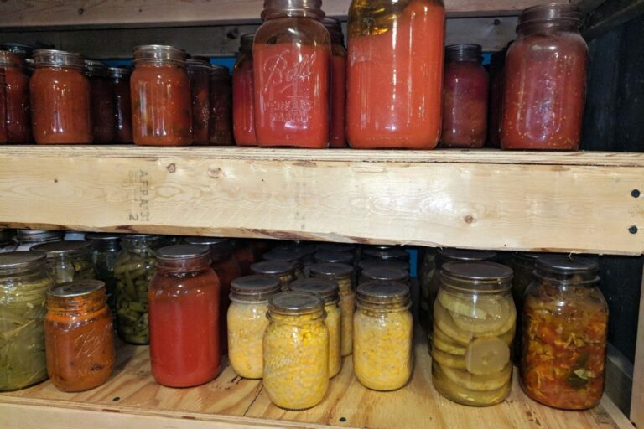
**Question:** i need the depth for the glass mason jar at (x=564, y=333)
(Unit: cm) Number only.
**Answer:** 78

**Question:** Give me the direct distance from the metal canning lid at (x=76, y=288) to the glass mason jar at (x=564, y=333). (Unit: cm) Number only.
**Answer:** 59

**Question:** Please report the distance between the lens and the metal canning lid at (x=76, y=288). (Unit: cm) Number only.
**Answer:** 83

